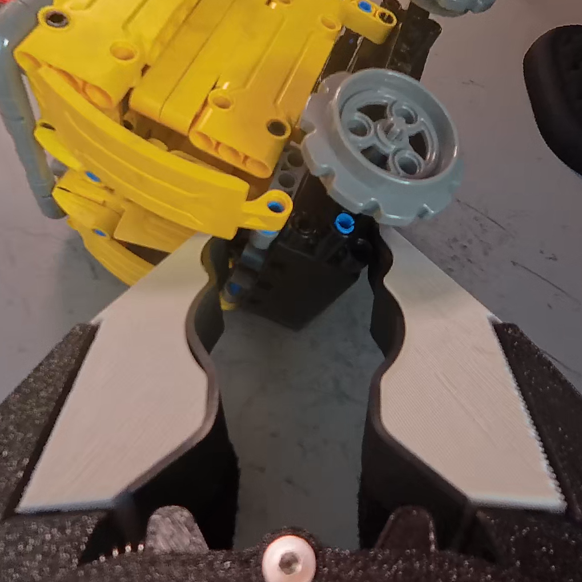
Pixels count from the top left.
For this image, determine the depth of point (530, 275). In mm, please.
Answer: 219
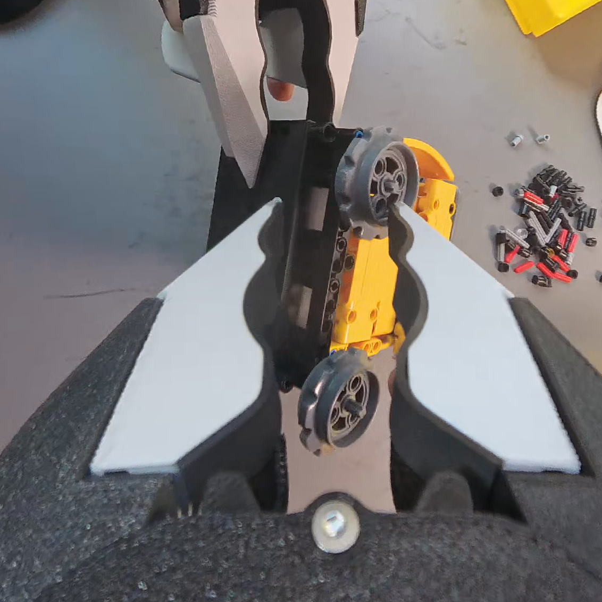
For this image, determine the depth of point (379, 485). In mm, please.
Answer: 306
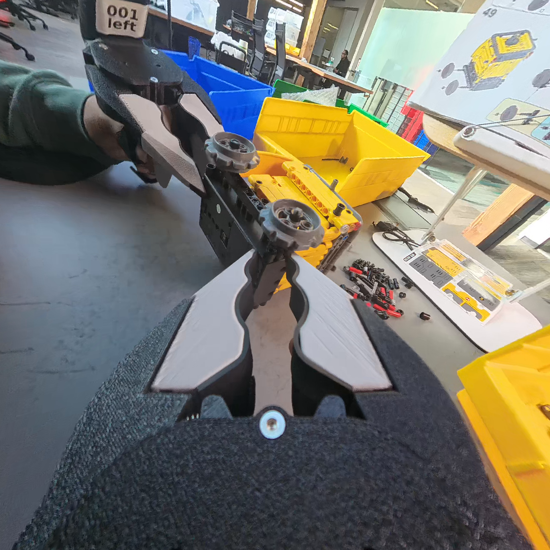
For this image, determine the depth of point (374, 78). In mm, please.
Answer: 4808
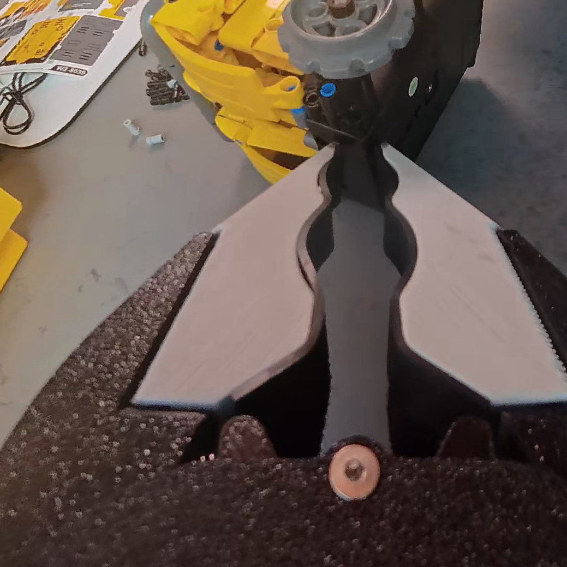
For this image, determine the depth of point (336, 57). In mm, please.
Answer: 107
